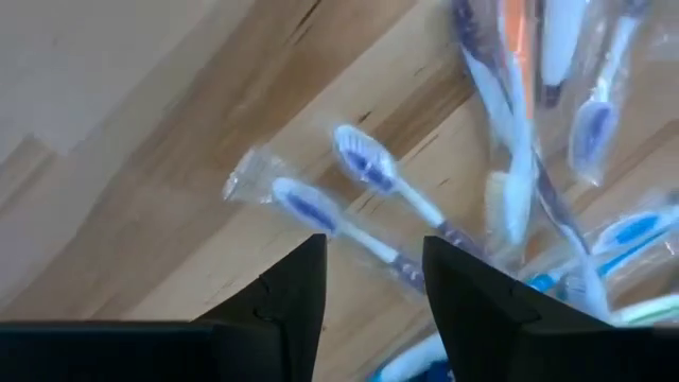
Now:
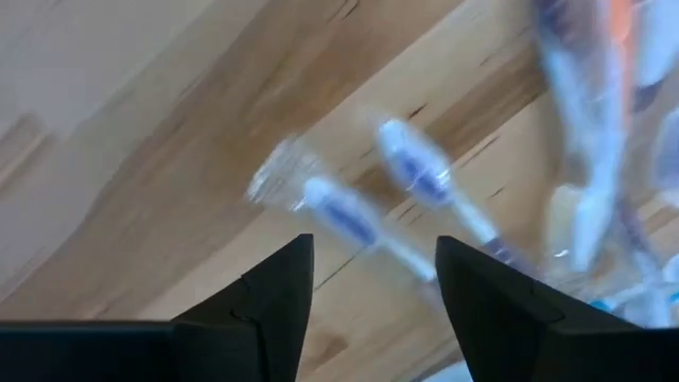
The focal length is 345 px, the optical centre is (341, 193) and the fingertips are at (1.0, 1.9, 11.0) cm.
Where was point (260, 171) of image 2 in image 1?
[234, 174]
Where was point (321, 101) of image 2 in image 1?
[283, 112]
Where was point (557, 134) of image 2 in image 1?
[484, 131]
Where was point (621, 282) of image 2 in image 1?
[558, 257]
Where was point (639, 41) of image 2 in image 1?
[541, 47]
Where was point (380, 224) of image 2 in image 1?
[341, 214]
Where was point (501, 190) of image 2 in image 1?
[445, 181]
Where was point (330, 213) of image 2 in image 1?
[297, 207]
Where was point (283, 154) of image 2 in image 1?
[253, 158]
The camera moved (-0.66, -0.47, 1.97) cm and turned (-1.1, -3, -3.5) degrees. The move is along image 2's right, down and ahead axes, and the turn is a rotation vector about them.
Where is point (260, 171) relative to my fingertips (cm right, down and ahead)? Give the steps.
In image 1: (234, 174)
Lens distortion: small
Corrected for the turn = (234, 174) rotated by (1.1, 3, 3.5) degrees = (255, 162)
Disparity in y = 162 - 171 = -9 px, too small to triangulate
Depth ≈ 10.7 cm
Right of the camera = (x - centre x) · depth / focal length = (260 - 341) · 10.7 / 345 = -2.5 cm
Down from the camera = (y - centre y) · depth / focal length = (171 - 193) · 10.7 / 345 = -0.7 cm
From the fingertips = (right, down, depth) - fingertips = (-2.5, -0.7, 10.7) - (1.0, 1.9, 11.0) = (-3.5, -2.6, -0.3) cm
Between the fingers? no
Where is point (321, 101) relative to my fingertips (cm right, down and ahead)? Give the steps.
In image 1: (283, 112)
Lens distortion: small
Corrected for the turn = (283, 112) rotated by (1.1, 3, 3.5) degrees = (306, 103)
Disparity in x = 306 - 321 = -15 px
Pixels from centre = 306 - 341 = -35 px
Depth = (focal length · move right - pixels from centre · move ahead) / disparity = (345 · (-0.66) - (-35) · 1.97) / (-15) = (-227.7 - (-68.95)) / (-15) = -158.75 / (-15) = 10.6 cm
Right of the camera = (x - centre x) · depth / focal length = (321 - 341) · 10.6 / 345 = -0.6 cm
Down from the camera = (y - centre y) · depth / focal length = (101 - 193) · 10.6 / 345 = -2.8 cm
From the fingertips = (right, down, depth) - fingertips = (-0.6, -2.8, 10.6) - (1.0, 1.9, 11.0) = (-1.6, -4.7, -0.4) cm
Between the fingers? no
